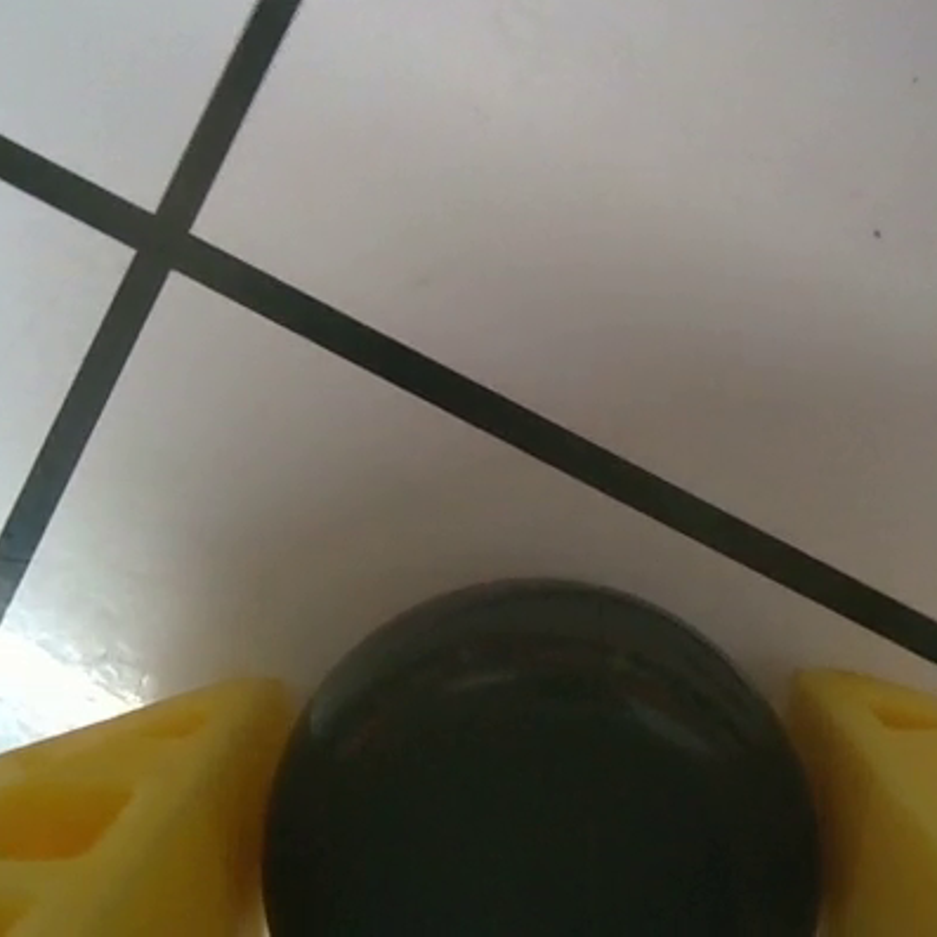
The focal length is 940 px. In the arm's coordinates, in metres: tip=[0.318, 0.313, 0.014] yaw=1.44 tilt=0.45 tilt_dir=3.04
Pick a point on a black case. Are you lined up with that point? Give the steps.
Black case: at (553, 761)
Where the gripper would land: (536, 724)
Error right in the image: about 0.001 m
Error up in the image: about 0.003 m
Image right, in the arm's axes = (cos(yaw), sin(yaw)) = (cos(1.44), sin(1.44)) = (0.130, 0.991)
Image up, in the arm's axes = (-sin(yaw), cos(yaw)) = (-0.991, 0.130)
Move = error right * image right + error up * image up = 0.001 * (0.130, 0.991) + 0.003 * (-0.991, 0.130) = (-0.003, 0.001) m
Goal = tip + move = (0.318, 0.313) + (-0.003, 0.001) = (0.315, 0.314) m
Length of the move = sqrt((-0.003)^2 + 0.001^2) = 0.003 m
Lined up (within 0.02 m)? 0.003 < 0.02, so yes
